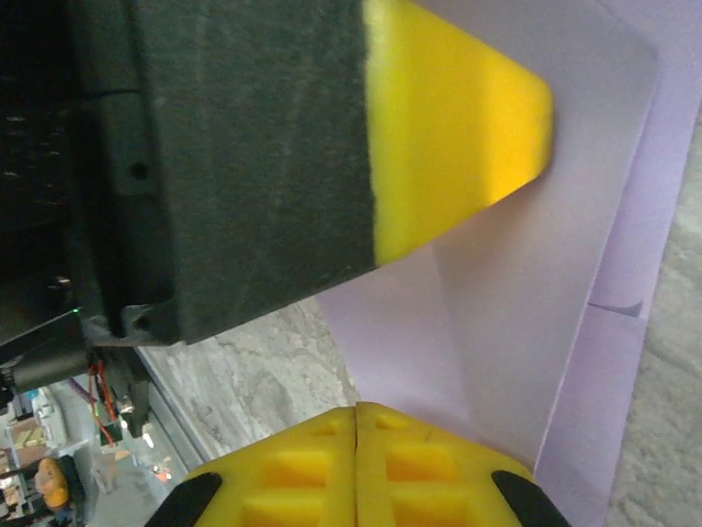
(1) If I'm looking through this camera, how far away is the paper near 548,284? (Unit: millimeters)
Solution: 86 mm
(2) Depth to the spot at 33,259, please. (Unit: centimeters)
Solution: 7.2 cm
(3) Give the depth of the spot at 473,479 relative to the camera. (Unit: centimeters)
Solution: 6.2 cm
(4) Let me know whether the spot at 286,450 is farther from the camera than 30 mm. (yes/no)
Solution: yes
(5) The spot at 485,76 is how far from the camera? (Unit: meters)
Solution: 0.062 m
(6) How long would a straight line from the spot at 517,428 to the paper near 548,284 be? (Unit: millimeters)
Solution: 35 mm
